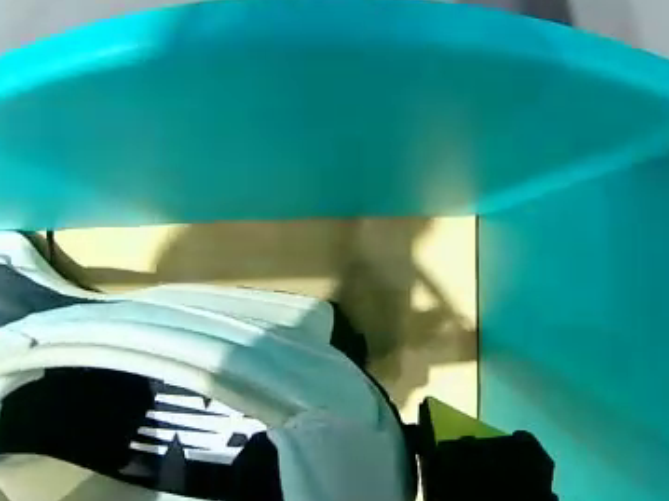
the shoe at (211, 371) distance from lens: 3.0 inches
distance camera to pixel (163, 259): 6.5 inches
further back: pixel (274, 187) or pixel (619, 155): Pixel (274, 187)
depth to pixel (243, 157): 2.9 inches
